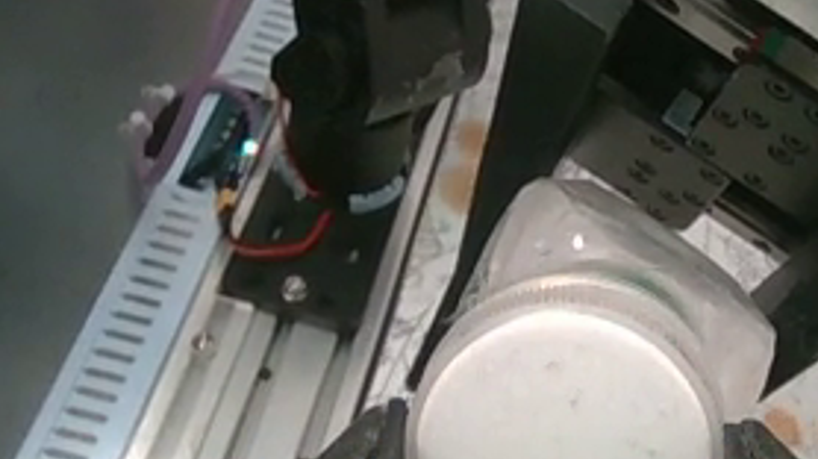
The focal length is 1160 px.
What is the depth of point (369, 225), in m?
0.603
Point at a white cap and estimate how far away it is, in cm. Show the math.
Position in the image: (566, 413)
Opposite edges: (407, 442), (719, 442)
Apparent span = 719 - 407 = 312 px
True span ≈ 3.7 cm
Depth = focal length · true span / apparent span = 1160 · 3.7 / 312 = 13.8 cm
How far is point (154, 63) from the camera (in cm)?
64.0
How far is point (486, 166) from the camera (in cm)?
26.8
